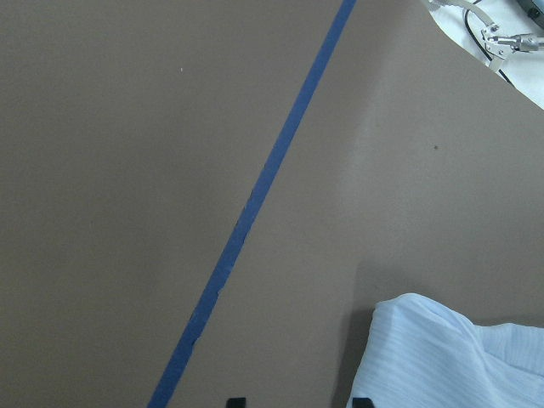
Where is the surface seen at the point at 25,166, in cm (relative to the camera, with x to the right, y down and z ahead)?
(-13.6, -2.2, 21.7)

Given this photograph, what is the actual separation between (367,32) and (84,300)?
294 mm

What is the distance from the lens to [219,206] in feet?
0.83

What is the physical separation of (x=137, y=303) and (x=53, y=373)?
52 mm

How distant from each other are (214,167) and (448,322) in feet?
0.67

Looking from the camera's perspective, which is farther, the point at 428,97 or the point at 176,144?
the point at 428,97

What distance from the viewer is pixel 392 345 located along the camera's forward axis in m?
0.27

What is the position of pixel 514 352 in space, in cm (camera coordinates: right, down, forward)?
(19.5, 11.7, 31.7)

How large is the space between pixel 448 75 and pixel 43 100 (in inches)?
12.80

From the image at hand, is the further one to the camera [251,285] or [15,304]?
[251,285]

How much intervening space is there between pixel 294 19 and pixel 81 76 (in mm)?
164

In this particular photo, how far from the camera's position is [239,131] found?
0.884 feet

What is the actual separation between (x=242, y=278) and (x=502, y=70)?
1.691 feet

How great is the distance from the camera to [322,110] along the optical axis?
299 millimetres

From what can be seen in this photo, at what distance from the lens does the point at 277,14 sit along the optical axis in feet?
0.99

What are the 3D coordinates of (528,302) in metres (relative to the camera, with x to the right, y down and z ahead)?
(0.217, 0.081, 0.334)

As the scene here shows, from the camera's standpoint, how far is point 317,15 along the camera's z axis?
318mm

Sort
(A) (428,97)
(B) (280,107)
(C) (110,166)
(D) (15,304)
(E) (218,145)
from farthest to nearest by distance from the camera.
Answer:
(A) (428,97), (B) (280,107), (E) (218,145), (C) (110,166), (D) (15,304)

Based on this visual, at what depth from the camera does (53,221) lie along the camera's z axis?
0.709ft

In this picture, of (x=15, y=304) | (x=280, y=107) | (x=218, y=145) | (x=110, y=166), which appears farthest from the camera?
(x=280, y=107)

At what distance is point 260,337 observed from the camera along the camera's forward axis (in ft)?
0.80

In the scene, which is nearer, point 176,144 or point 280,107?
point 176,144

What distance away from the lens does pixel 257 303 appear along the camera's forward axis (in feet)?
0.81
